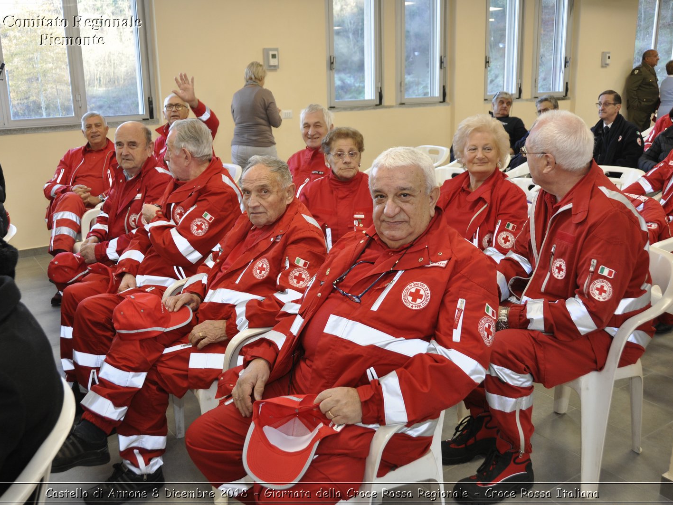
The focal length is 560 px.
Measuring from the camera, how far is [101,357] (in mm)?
2502

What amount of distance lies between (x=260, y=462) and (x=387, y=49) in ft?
23.7

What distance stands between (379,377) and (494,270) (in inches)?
19.0

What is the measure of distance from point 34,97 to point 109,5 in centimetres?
124

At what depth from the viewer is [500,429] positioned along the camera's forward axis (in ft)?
6.88

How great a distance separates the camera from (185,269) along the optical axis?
281cm

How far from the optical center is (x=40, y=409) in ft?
3.77

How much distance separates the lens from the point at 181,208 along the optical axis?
108 inches

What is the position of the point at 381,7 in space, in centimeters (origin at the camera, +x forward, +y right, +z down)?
(769, 61, -333)

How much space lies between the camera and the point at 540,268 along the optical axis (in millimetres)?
2253

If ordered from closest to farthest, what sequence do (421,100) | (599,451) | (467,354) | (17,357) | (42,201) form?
(17,357) < (467,354) < (599,451) < (42,201) < (421,100)

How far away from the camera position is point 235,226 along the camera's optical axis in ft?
8.49

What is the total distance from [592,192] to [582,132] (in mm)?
232

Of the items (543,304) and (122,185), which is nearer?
(543,304)

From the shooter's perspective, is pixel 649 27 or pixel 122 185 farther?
pixel 649 27

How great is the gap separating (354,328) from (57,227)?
10.1ft

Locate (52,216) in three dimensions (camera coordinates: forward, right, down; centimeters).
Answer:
(443, -226, -28)

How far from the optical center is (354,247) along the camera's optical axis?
1.97 meters

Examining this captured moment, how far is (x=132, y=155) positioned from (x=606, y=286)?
250cm

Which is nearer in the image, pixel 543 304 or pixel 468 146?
pixel 543 304

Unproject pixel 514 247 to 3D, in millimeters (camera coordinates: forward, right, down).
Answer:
(2524, 789, -21)

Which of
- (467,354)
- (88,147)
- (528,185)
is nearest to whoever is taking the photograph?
(467,354)

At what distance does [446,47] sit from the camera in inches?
332
